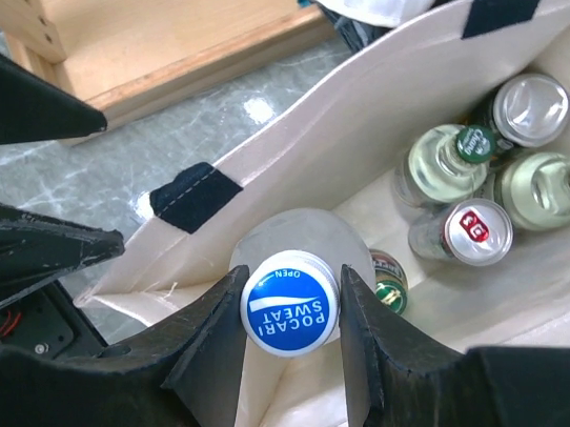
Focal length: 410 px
Operator: Could you check which is nearer to the camera, the spot at [325, 122] or the spot at [430, 262]?
Robot: spot at [325, 122]
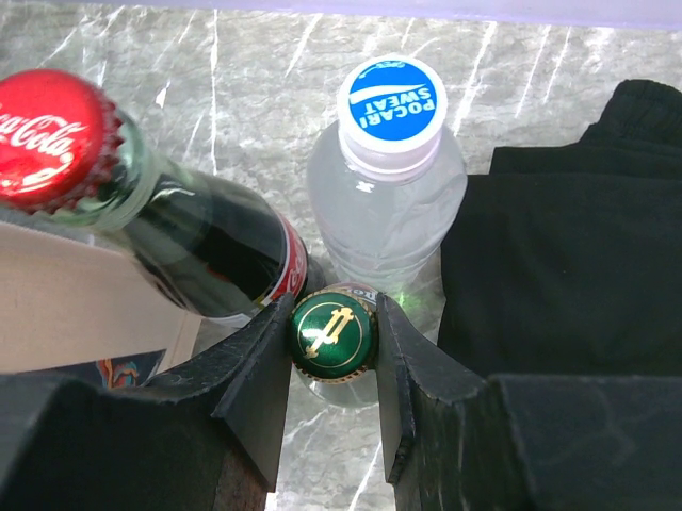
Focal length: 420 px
Operator: Could you check which is nearer to the camera, the spot at [77, 85] or the spot at [65, 277]?
Robot: spot at [77, 85]
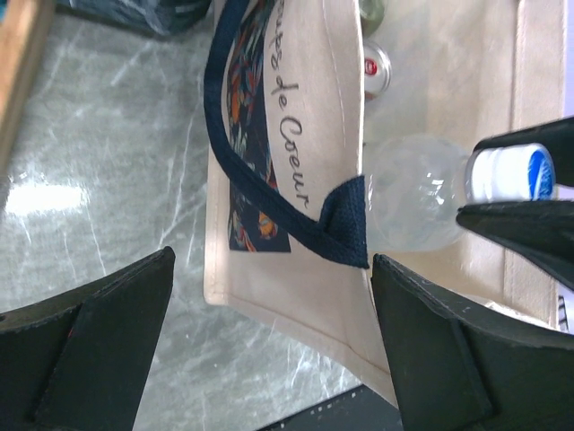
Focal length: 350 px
Operator: Could you check which is nearer to the camera, the spot at [264, 250] or the spot at [321, 109]?
Robot: spot at [321, 109]
